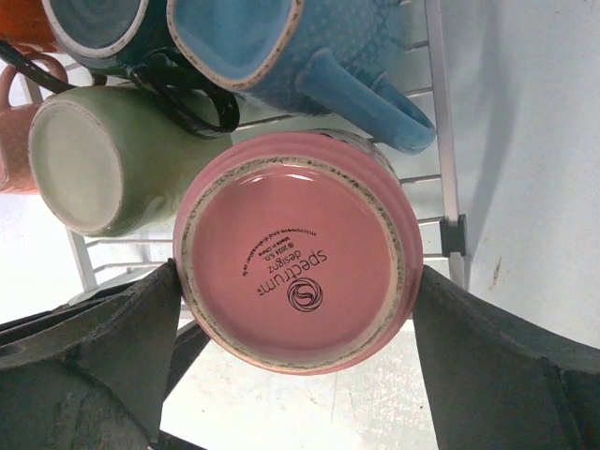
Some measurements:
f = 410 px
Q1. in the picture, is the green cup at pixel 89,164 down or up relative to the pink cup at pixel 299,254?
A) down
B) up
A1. B) up

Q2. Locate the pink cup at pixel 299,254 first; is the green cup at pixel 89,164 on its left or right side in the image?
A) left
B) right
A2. A) left

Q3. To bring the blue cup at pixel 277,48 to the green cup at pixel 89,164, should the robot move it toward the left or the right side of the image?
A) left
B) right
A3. A) left

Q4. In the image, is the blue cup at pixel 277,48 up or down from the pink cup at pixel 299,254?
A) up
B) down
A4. A) up

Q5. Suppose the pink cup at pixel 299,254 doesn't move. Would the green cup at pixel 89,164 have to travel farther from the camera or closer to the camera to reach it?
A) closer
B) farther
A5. A) closer

